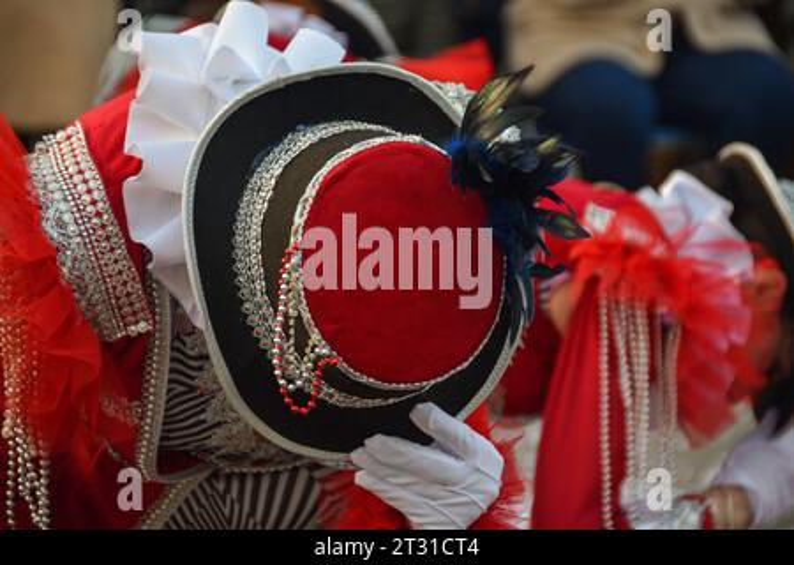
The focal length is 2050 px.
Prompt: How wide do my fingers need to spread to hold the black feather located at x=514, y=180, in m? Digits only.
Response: 0.103

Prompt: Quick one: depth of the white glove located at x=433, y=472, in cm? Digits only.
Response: 185.4

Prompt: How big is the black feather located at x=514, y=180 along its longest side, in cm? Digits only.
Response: 19.9

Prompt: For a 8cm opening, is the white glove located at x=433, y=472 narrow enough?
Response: no

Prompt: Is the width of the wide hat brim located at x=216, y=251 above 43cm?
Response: no

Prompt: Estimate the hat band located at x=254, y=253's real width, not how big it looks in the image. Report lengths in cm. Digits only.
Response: 20.2

